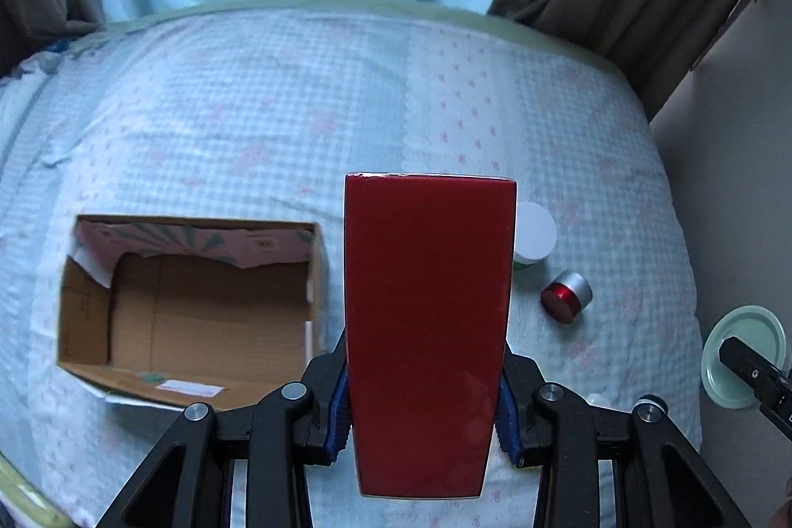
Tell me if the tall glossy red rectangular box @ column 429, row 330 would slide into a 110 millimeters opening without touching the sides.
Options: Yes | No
Yes

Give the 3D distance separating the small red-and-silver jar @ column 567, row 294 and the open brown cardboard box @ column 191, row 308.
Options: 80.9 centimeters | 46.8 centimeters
46.8 centimeters

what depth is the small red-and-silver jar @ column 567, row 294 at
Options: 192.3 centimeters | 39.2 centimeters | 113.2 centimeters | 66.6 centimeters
39.2 centimeters

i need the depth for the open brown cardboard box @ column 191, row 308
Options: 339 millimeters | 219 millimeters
339 millimeters

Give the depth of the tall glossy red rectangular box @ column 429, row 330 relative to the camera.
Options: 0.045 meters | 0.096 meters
0.096 meters

